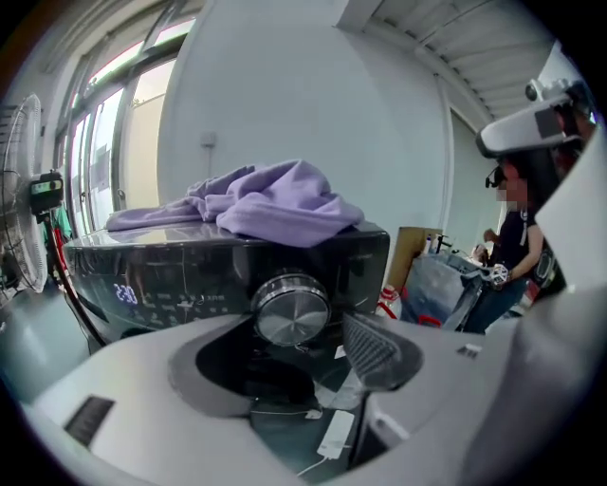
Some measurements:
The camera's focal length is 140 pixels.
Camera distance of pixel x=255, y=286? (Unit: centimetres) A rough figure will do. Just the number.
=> 12
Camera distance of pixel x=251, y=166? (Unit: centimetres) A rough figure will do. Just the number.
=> 18
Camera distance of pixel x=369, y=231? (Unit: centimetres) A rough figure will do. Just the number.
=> 12
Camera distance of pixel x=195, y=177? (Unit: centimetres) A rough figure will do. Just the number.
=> 68
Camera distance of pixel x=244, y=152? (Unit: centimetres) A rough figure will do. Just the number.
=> 69
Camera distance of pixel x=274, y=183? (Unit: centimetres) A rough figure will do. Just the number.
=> 13
